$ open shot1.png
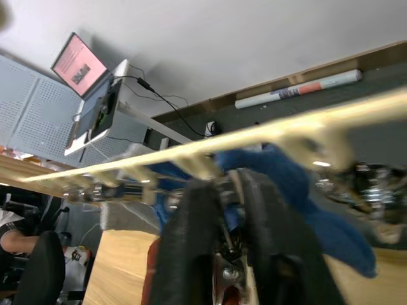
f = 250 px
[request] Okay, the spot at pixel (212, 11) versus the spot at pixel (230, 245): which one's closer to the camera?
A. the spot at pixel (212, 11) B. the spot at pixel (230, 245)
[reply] B.
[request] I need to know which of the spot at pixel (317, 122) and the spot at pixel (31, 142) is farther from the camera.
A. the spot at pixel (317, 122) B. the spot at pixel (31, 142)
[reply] B.
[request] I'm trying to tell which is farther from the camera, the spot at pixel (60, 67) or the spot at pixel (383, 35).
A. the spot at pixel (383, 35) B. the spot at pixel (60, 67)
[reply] B.
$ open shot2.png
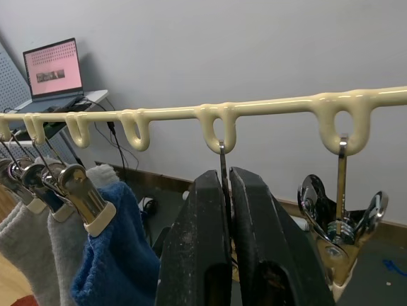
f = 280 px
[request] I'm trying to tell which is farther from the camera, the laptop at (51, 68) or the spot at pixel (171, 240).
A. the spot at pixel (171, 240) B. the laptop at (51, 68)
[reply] B.
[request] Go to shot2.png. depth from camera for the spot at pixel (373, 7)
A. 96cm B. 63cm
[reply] B.
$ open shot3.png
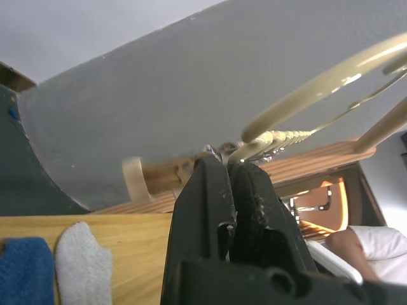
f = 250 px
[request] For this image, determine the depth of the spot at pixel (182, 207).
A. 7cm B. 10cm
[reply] A.
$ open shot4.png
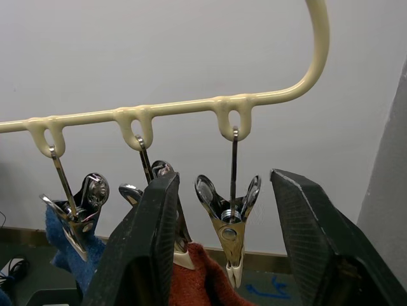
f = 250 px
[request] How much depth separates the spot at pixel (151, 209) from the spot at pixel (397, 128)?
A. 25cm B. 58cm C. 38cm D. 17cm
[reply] B.
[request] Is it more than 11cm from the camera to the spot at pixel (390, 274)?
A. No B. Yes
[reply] A.
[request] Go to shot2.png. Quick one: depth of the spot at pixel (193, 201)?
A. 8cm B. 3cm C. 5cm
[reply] A.
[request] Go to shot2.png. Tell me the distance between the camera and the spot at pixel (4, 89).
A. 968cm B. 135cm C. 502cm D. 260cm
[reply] B.
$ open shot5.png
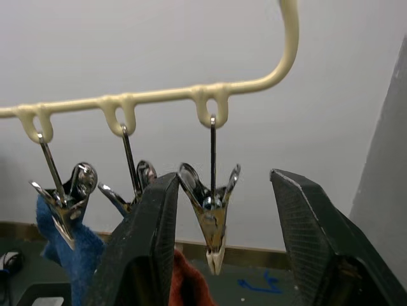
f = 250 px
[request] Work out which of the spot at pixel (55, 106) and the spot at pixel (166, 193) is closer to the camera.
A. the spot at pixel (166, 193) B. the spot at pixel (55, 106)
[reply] A.
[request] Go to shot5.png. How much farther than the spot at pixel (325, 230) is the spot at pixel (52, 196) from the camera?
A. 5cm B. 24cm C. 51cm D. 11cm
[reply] D.
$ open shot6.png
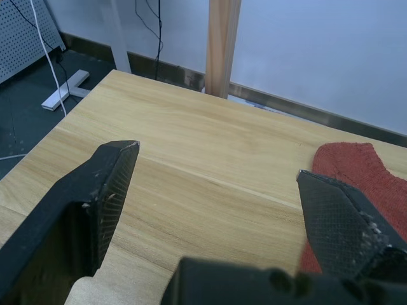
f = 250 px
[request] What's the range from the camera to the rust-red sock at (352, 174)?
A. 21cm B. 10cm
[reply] A.
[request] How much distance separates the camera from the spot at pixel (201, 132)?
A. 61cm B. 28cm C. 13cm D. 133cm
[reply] B.
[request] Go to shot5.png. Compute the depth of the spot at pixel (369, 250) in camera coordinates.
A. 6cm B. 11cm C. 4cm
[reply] A.
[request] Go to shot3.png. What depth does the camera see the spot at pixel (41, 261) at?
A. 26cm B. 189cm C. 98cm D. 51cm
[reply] A.
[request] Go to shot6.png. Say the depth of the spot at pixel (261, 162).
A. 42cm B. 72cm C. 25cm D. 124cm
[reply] C.
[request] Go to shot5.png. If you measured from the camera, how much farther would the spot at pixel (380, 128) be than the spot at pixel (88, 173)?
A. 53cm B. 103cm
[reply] A.
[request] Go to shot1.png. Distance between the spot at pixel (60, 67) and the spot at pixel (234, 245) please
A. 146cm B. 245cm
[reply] A.
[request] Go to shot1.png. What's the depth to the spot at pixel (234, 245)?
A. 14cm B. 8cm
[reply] B.
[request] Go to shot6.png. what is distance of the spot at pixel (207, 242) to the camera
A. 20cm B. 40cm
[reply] A.
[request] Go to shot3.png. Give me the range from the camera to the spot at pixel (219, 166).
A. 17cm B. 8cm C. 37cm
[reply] B.
